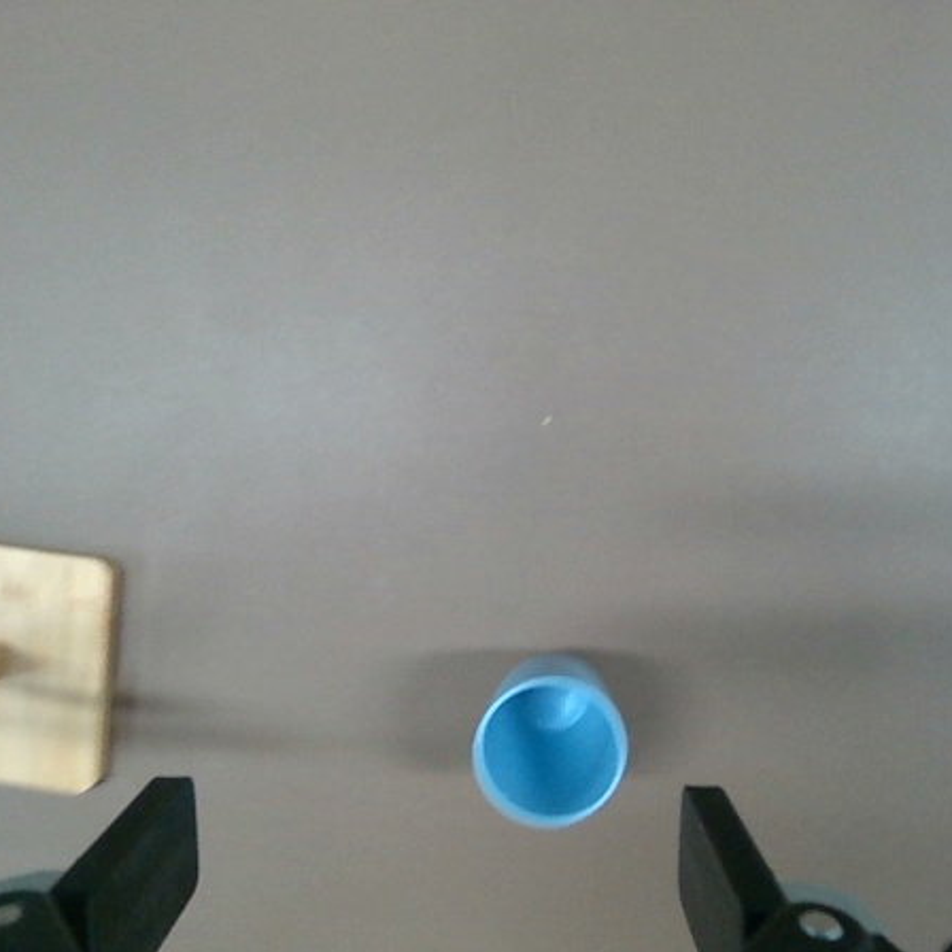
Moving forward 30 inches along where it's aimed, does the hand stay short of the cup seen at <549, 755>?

no

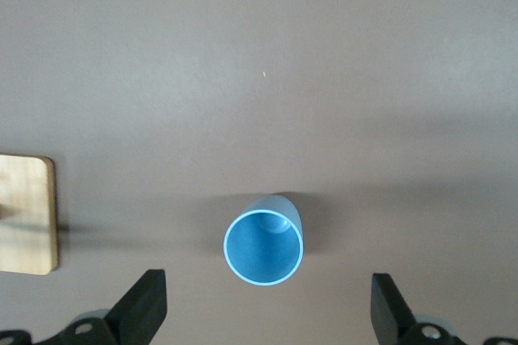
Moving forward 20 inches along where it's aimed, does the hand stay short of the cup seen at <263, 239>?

no

